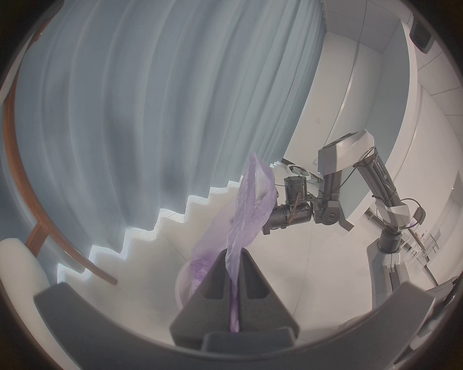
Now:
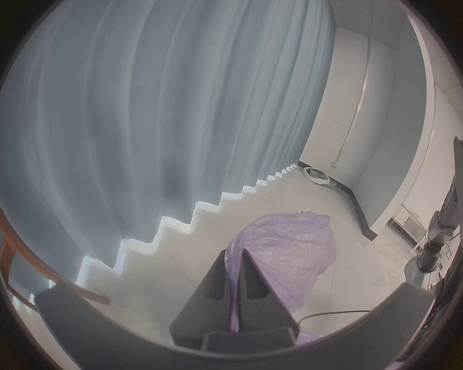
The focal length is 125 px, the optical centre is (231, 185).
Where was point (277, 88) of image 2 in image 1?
[259, 96]
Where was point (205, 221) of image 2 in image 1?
[196, 212]
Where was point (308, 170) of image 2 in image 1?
[291, 167]
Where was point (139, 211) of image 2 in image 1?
[145, 203]
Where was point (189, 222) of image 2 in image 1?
[183, 212]
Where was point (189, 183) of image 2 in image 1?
[183, 179]
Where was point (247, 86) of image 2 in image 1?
[231, 99]
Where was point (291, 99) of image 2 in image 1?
[272, 105]
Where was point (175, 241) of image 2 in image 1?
[171, 229]
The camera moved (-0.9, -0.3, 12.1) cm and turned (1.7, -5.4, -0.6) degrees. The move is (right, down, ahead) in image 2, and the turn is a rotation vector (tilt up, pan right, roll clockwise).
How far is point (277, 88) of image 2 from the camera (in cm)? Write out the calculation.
Match in image 1: (259, 96)
Lens distortion: too large to triangulate
Depth by eye ≈ 56.8 cm
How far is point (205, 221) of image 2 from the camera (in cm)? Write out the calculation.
Match in image 1: (196, 212)
Lens distortion: small
Corrected for the turn = (196, 212) rotated by (-1.7, 5.4, 0.6) degrees = (208, 215)
Shift in y = 215 − 221 = -6 px, too small to triangulate
Depth by eye ≈ 64.2 cm
